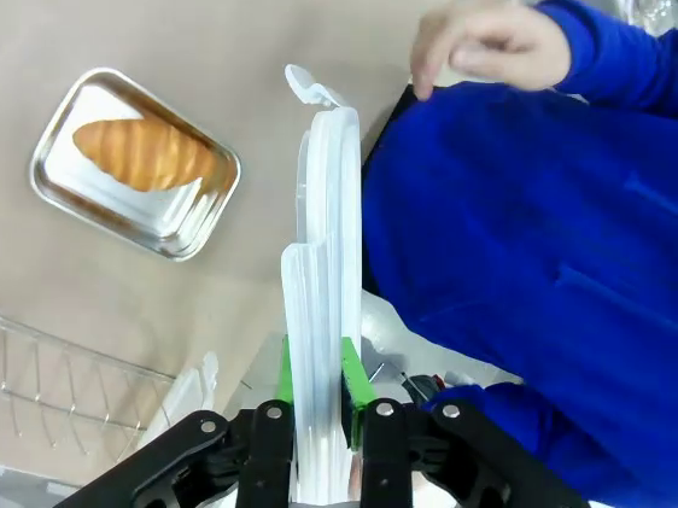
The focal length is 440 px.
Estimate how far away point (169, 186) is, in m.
0.424
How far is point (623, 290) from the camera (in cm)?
30.4
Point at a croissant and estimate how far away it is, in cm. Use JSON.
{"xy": [148, 155], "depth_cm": 38.5}
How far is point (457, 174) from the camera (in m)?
0.466
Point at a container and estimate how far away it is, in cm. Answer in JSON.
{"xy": [173, 223], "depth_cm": 46.5}
